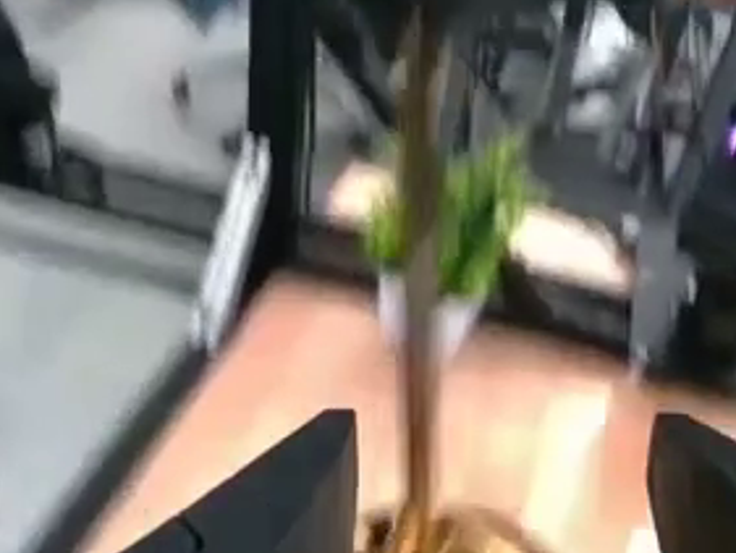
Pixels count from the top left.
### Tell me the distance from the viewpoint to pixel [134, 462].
Depth: 538 mm.

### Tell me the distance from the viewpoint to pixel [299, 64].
Depth: 612 mm.

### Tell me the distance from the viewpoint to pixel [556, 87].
Depth: 2800 mm.

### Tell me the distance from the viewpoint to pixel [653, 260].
Depth: 731 mm.

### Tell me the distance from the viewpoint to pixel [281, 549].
Depth: 70 mm.

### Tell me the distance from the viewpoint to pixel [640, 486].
Depth: 553 mm.

